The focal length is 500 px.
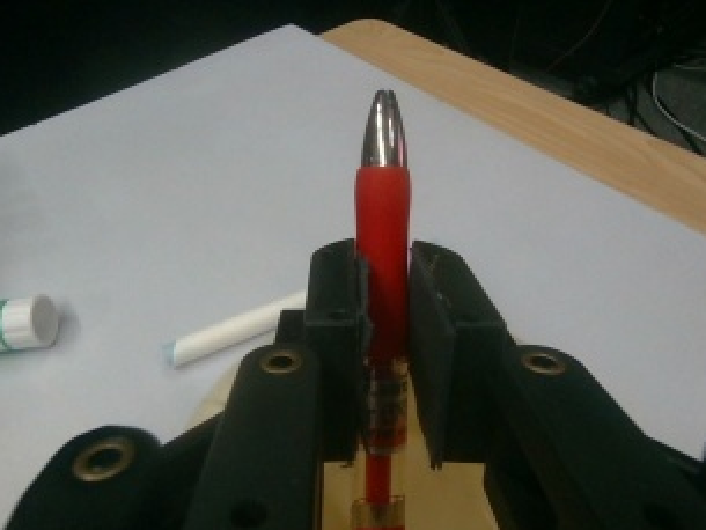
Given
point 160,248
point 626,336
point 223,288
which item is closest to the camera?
point 626,336

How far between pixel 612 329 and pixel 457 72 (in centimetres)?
28.5

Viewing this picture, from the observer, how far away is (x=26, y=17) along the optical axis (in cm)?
44.6

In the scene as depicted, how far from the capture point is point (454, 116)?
0.36 meters

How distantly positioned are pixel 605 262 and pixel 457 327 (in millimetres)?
218

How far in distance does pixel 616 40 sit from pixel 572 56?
4.27 inches

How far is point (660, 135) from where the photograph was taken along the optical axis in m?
1.36

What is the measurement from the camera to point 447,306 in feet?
0.27

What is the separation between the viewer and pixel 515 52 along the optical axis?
144.2 cm

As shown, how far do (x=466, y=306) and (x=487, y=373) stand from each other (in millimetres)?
11

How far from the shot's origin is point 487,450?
7.9 cm

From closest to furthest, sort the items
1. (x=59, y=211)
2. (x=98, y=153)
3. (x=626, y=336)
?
1. (x=626, y=336)
2. (x=59, y=211)
3. (x=98, y=153)

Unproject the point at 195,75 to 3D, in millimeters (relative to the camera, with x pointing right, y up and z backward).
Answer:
(-136, 164, -425)

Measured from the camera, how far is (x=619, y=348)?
22.8 centimetres

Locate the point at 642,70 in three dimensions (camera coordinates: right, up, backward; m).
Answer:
(0.839, 0.565, -1.481)

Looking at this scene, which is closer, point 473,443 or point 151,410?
point 473,443

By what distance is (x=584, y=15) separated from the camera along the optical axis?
128.0 centimetres

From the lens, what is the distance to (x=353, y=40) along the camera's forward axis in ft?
1.62

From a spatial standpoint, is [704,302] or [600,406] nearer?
[600,406]

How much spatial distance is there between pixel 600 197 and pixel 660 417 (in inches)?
5.29

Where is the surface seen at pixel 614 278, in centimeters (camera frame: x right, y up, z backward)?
(12.9, -0.7, -25.4)

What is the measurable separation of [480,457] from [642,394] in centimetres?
16.7

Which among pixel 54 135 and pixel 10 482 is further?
pixel 54 135
